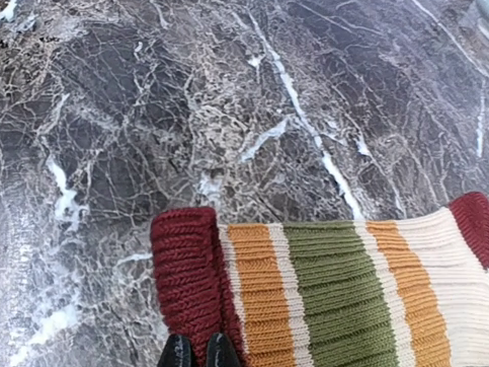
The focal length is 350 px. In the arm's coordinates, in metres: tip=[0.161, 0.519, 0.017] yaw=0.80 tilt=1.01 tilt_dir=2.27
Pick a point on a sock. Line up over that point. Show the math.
Sock: pixel (343, 315)
Going straight down, the gripper lands at: (198, 348)
Gap right in the picture ≈ 0.050 m
Gap up in the picture ≈ 0.008 m
Picture right, in the arm's axes = (cos(yaw), sin(yaw)) = (cos(0.80), sin(0.80)) = (0.697, 0.717)
Picture up, in the arm's axes = (-sin(yaw), cos(yaw)) = (-0.717, 0.697)
Move = gap right * picture right + gap up * picture up = 0.050 * (0.697, 0.717) + 0.008 * (-0.717, 0.697) = (0.029, 0.041) m
Goal = tip + move = (0.161, 0.519) + (0.029, 0.041) = (0.190, 0.560) m
Length of the move = sqrt(0.029^2 + 0.041^2) = 0.050 m
Lined up before moving (within 0.02 m)? 0.050 >= 0.02, so no
